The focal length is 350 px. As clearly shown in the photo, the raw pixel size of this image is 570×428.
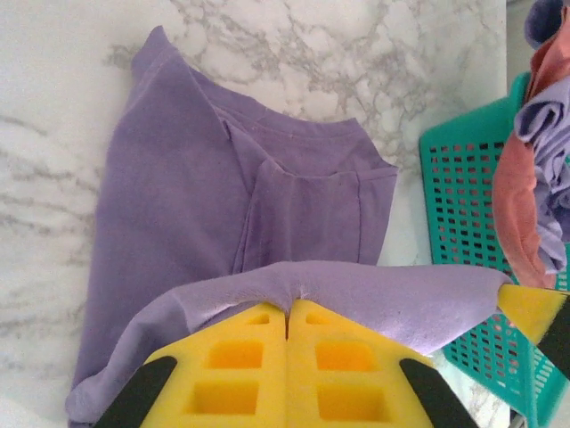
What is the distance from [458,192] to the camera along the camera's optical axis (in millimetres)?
340

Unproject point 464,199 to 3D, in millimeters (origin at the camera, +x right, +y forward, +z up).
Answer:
(174, 334, 13)

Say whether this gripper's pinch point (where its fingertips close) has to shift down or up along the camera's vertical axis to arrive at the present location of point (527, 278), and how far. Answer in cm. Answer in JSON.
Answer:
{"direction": "down", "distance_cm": 2.4}

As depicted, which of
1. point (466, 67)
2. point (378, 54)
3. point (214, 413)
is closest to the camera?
point (214, 413)

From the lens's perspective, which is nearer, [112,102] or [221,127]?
[112,102]

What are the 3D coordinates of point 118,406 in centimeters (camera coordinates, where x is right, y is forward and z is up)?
(-2.5, 5.2, -2.9)

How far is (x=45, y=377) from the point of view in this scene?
17.1 centimetres

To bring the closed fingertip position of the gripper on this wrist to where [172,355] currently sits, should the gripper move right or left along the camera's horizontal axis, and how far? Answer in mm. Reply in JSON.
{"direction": "left", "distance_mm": 22}

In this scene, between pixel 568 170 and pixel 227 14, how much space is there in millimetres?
419

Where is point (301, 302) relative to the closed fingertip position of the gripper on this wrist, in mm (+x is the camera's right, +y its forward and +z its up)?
(4, -6, 7)

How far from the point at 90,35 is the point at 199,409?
0.190m

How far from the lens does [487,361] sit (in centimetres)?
36.2

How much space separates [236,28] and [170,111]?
0.081m

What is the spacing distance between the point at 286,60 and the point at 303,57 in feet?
0.057

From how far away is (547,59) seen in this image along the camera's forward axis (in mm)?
252

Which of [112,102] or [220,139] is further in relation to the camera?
[220,139]

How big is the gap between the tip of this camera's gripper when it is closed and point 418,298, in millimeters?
94

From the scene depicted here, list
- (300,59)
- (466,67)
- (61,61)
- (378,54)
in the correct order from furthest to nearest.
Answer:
(466,67), (378,54), (300,59), (61,61)

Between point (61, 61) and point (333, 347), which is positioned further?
point (61, 61)

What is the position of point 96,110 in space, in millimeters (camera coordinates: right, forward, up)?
(-98, 180, 53)

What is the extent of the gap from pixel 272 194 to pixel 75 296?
0.129 metres

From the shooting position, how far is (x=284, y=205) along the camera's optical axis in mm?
246

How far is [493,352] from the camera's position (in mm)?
351

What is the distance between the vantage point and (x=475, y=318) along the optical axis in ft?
0.640

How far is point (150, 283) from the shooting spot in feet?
0.640

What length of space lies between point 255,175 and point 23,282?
0.138 metres

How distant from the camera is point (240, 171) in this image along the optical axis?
0.229m
